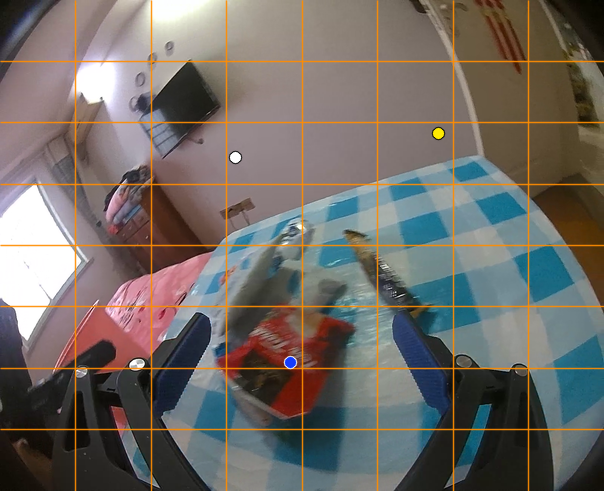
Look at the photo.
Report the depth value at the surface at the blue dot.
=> 0.15 m, roughly.
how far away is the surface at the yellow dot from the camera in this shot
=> Somewhere near 1.04 m.
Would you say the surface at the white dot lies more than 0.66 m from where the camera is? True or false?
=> True.
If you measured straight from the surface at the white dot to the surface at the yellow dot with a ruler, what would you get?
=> I get 1.32 m.
